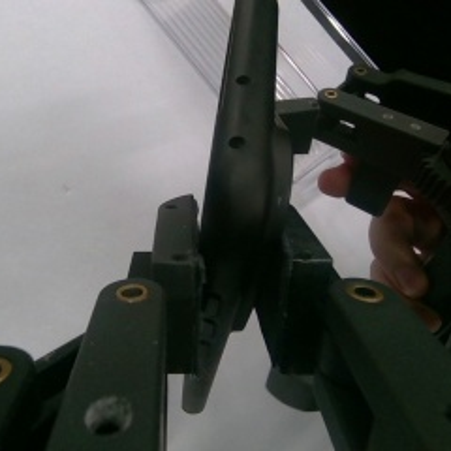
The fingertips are 5 inches off the table.
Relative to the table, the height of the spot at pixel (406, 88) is 6 inches.
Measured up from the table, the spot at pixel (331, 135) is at 5 inches.
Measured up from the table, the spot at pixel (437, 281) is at 5 inches.
